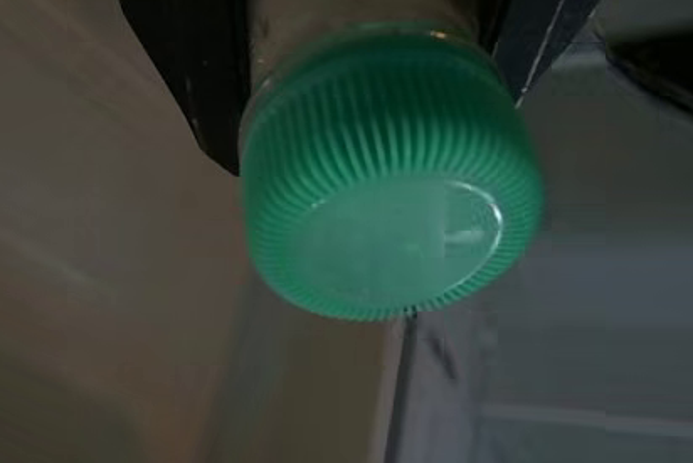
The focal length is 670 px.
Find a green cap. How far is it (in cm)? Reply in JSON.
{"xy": [389, 174], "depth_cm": 6.1}
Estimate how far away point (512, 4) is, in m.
0.07
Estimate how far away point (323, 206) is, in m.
0.06
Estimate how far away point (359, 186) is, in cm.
6.2
